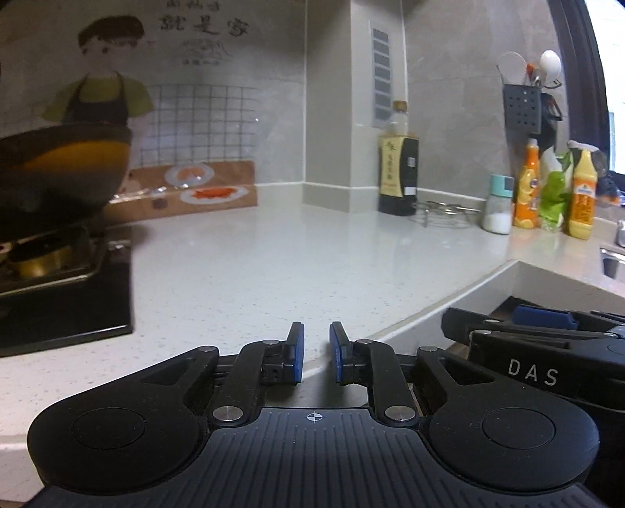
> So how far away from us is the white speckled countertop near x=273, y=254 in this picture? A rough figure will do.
14 inches.
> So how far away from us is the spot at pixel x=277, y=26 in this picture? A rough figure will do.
24 inches.
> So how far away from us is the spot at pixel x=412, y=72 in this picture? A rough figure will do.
25 inches.
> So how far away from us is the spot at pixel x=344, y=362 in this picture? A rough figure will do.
4 inches.
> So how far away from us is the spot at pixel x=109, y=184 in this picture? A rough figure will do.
11 inches.
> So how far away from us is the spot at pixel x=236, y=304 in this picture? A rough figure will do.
9 inches.
